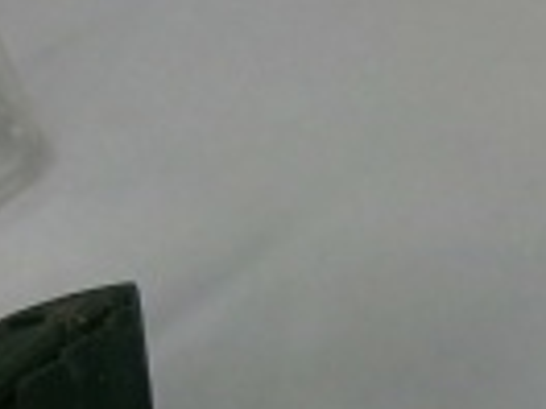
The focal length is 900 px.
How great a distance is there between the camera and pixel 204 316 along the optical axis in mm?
149

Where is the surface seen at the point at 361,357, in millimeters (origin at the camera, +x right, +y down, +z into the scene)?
(14, 24, 142)

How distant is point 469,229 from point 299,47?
0.178ft

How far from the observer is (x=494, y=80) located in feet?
0.584

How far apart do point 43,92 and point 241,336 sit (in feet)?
0.211

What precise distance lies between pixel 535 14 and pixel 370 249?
2.83 inches

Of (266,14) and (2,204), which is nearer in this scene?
(2,204)

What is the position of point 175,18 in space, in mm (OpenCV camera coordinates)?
(-18, -37, 192)

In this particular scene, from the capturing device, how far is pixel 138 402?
92mm

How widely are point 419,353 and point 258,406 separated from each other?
0.026 m

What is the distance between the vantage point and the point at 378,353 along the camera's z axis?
14.3cm

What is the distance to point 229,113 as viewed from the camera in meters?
0.176

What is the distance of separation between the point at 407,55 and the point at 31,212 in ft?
0.248

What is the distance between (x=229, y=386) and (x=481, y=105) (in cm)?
7.4

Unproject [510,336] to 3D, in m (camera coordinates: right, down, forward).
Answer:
(0.039, 0.022, 0.142)

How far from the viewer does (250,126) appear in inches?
6.85

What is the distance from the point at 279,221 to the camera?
0.160 metres

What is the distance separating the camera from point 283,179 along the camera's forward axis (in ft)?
0.543

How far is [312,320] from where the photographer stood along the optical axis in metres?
0.147
